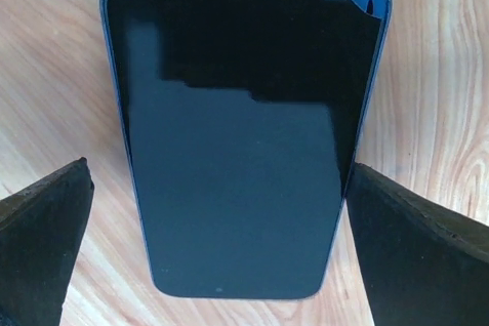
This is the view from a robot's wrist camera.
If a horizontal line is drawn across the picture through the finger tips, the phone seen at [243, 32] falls above it.
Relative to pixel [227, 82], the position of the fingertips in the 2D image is lower.
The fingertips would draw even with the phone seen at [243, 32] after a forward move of 0.3 inches.
